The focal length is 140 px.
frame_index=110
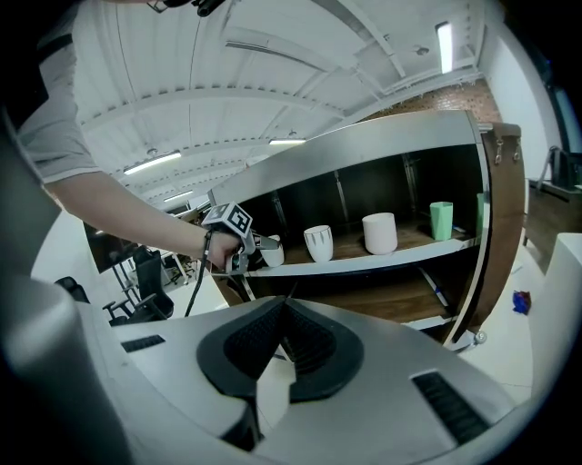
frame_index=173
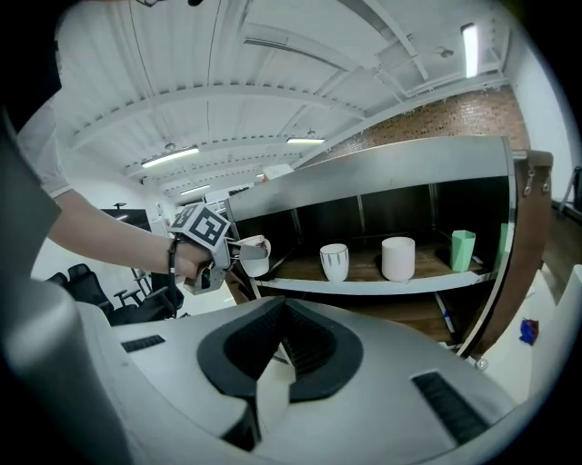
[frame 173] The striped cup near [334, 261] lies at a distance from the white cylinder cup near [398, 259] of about 16cm.
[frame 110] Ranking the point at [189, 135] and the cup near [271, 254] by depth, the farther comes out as the point at [189, 135].
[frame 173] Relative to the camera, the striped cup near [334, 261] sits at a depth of 34cm.
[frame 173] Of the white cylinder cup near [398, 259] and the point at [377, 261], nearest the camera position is the white cylinder cup near [398, 259].
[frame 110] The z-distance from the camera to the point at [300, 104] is 212cm.
